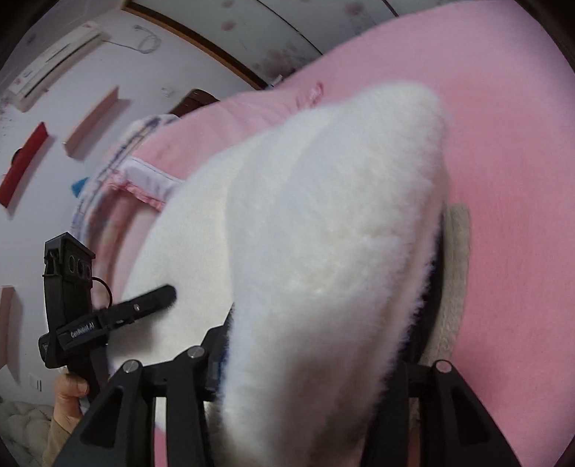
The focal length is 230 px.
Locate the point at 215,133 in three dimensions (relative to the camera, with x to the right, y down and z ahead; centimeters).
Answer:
(-18.2, -25.7, 51.7)

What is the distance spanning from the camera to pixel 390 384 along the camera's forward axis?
6.3cm

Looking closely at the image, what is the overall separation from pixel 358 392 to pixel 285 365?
3.1cm

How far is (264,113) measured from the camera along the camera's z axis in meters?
0.585

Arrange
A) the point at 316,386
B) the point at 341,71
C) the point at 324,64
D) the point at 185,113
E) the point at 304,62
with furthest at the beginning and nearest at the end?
the point at 304,62 → the point at 185,113 → the point at 324,64 → the point at 341,71 → the point at 316,386

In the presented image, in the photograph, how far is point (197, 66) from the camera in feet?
4.636

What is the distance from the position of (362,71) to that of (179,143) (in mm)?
510

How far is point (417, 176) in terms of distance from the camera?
0.259 feet

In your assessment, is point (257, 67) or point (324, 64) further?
point (257, 67)

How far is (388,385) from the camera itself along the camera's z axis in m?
0.065

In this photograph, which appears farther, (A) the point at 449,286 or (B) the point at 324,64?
(B) the point at 324,64

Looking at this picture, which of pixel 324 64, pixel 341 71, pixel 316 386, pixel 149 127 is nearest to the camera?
pixel 316 386

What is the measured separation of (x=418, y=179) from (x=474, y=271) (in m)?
0.129

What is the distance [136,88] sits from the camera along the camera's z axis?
1.075 meters

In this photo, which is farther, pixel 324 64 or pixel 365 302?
pixel 324 64

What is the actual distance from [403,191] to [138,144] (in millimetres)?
618

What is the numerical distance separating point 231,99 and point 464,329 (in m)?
0.834

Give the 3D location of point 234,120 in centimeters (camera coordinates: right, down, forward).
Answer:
(-14.6, -32.0, 56.6)

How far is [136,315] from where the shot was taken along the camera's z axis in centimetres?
16.7

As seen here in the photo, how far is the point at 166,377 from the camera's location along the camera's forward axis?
6.4cm

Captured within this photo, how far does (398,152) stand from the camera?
80 mm

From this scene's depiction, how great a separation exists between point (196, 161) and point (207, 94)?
4.091 ft

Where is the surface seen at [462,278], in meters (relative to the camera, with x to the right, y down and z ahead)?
(0.126, 0.030, 0.125)
